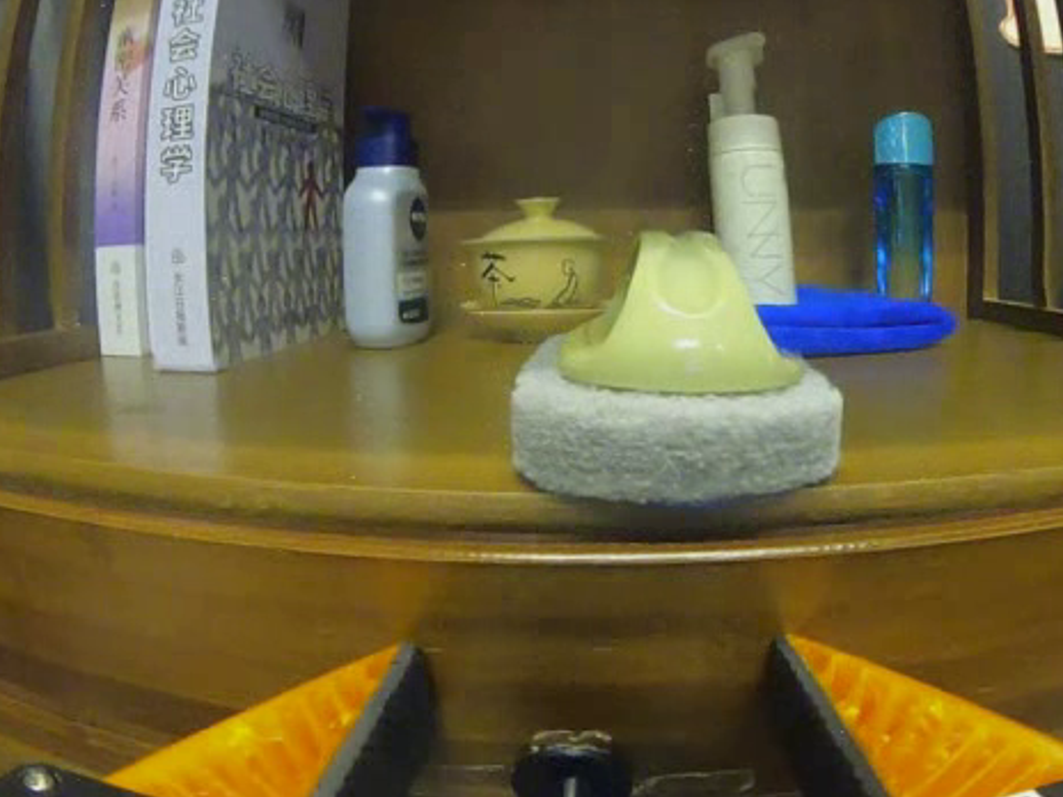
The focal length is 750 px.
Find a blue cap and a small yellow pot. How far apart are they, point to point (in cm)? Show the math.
Blue cap: at (906, 131), depth ≈ 38.5 cm
Small yellow pot: at (539, 257), depth ≈ 37.8 cm
Gap across the image ≈ 22.2 cm
Depth gap = 38.5 - 37.8 = 0.7 cm
Straight-line distance = √(gap across the image² + depth gap²) = √(22.2² + 0.7²) = 22.2 cm
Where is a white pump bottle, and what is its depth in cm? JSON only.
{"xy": [743, 131], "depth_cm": 40.8}
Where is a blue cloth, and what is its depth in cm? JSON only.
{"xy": [844, 321], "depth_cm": 34.2}
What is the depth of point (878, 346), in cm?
33.9
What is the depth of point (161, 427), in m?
0.205
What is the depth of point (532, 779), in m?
0.133
